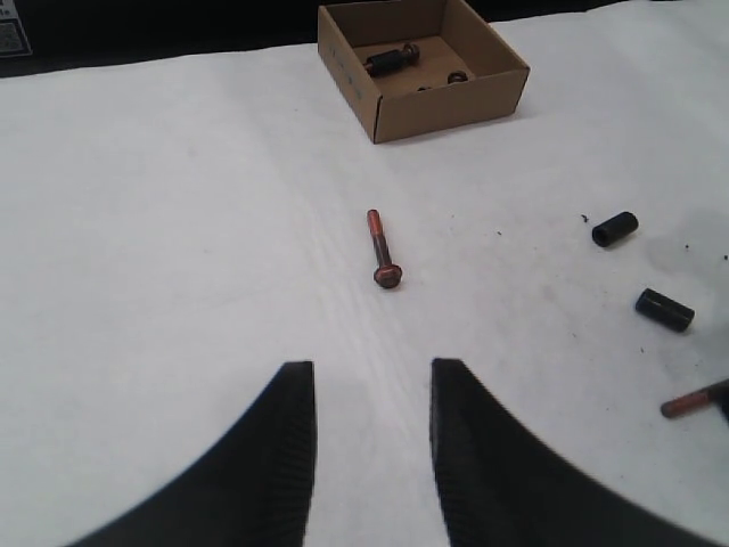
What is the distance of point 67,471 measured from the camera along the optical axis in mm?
297

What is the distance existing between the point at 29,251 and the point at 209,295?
12.8cm

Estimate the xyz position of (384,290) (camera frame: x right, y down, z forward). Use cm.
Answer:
(1.3, 2.9, 39.3)

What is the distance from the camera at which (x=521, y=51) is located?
2.034ft

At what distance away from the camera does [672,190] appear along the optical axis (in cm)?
49.4

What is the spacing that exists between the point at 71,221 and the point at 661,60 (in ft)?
2.022

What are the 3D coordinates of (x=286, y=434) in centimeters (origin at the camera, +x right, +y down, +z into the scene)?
(-1.2, 2.9, 8.7)

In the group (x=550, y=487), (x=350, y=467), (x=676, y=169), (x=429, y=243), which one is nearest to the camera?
(x=550, y=487)

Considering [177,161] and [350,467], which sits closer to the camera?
[350,467]

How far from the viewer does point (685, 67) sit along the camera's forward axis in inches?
24.76

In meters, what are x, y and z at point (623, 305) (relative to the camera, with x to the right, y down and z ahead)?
(0.186, 0.041, 0.407)

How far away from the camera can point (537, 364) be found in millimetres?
368

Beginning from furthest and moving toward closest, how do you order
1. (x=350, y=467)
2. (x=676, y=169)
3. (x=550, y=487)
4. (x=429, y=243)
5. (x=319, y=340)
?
(x=676, y=169)
(x=429, y=243)
(x=319, y=340)
(x=350, y=467)
(x=550, y=487)

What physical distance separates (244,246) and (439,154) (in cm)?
19.4

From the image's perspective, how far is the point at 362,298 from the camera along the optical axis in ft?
1.269

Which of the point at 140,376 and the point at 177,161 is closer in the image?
the point at 140,376

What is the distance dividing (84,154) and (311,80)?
0.215m

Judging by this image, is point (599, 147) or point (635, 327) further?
point (599, 147)

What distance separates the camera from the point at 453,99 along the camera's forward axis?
0.488 m

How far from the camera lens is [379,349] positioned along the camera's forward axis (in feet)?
1.190

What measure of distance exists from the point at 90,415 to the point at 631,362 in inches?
13.20

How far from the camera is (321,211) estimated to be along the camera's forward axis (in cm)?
43.6

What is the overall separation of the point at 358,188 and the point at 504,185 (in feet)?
0.411
